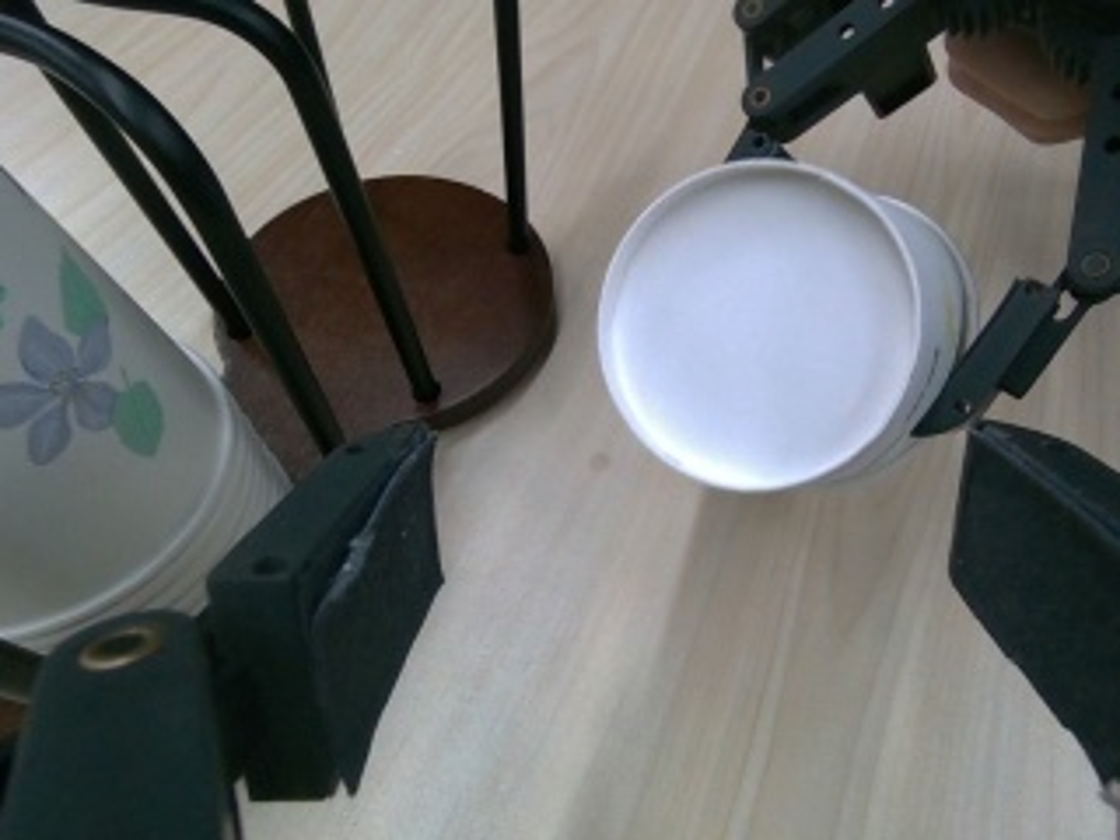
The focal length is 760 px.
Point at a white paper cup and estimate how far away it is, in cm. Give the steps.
Position in the image: (785, 316)
Edges: (701, 477), (848, 182)
Size in pixels = sqrt((848 - 701)**2 + (477 - 182)**2) = 330 px
Real size ~ 5.1 cm
Depth = focal length * real size / size in pixels = 760 * 5.1 / 330 = 11.7 cm
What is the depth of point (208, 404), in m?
0.156
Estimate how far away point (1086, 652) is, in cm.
7.2
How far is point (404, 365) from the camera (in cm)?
20.8
